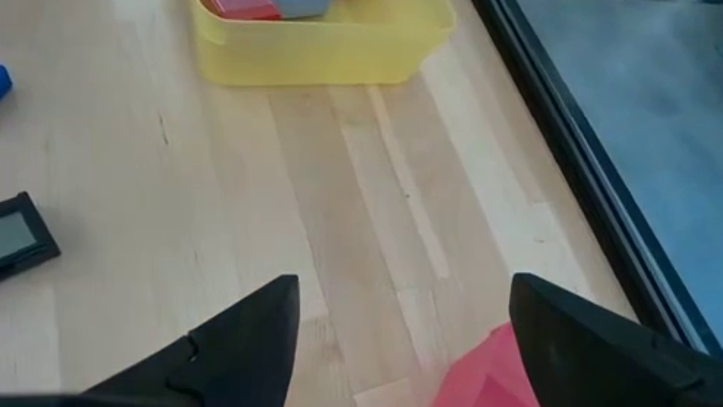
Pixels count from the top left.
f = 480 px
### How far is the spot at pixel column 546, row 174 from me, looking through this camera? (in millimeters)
Depth: 407 millimeters.

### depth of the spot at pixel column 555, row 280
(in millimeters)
It's about 356 millimeters away.

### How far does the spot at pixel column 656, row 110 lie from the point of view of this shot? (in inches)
It's 82.0 inches away.

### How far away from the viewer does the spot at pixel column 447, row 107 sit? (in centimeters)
About 40.5 centimeters.

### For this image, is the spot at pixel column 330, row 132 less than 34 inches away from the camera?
yes

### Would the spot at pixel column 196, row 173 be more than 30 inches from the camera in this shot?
no

